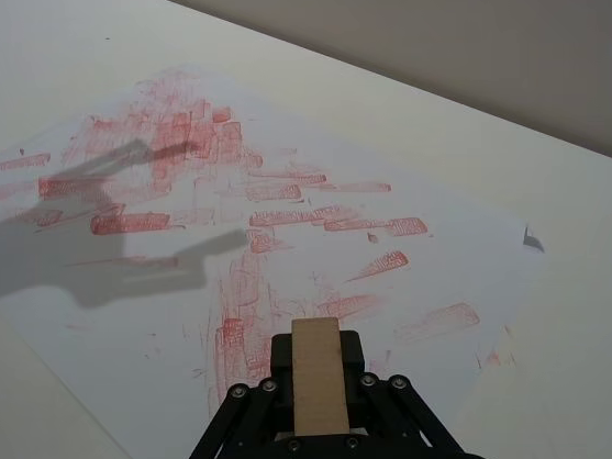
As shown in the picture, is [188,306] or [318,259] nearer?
[188,306]

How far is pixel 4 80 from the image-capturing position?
0.32m

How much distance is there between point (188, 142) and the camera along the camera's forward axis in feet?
0.92

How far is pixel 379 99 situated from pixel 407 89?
27 millimetres

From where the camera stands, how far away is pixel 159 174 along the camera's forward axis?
25.8cm

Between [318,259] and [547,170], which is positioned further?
[547,170]

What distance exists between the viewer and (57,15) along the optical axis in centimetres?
39.2

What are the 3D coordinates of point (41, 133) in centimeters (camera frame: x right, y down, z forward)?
(-17.2, -6.2, 27.8)

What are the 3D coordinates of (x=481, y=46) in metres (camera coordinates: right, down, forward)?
(0.122, -0.128, 0.302)

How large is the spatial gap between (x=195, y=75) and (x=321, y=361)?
0.26m

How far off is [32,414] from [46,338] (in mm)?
33

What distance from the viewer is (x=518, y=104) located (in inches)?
12.33

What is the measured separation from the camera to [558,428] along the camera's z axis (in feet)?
0.57

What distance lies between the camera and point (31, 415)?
165 mm

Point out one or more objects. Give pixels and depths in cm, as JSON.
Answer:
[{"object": "paper", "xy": [437, 259], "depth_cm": 22.7}, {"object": "stamp", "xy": [319, 377], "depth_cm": 14.5}]

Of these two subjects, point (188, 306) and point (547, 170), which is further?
point (547, 170)

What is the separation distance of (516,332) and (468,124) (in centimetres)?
16.2

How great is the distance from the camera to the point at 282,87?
1.073 feet
